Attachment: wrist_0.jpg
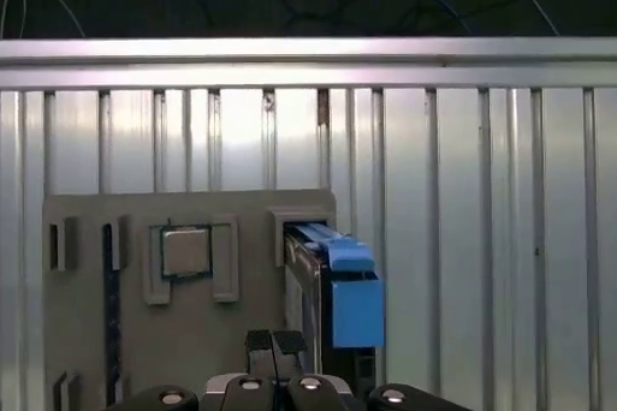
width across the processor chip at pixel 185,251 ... 3.2 cm
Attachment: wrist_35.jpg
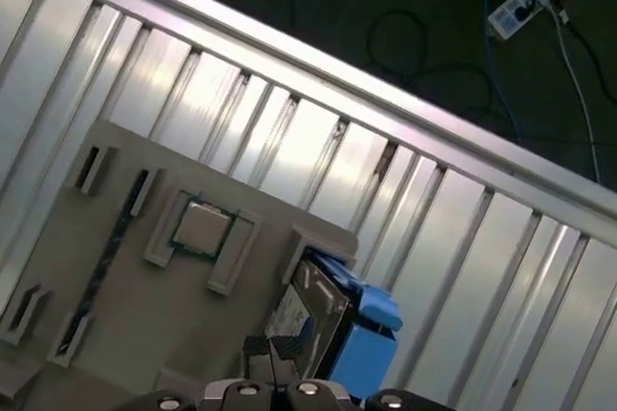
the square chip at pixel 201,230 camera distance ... 32.8 cm
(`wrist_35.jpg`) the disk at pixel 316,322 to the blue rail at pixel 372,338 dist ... 3.3 cm
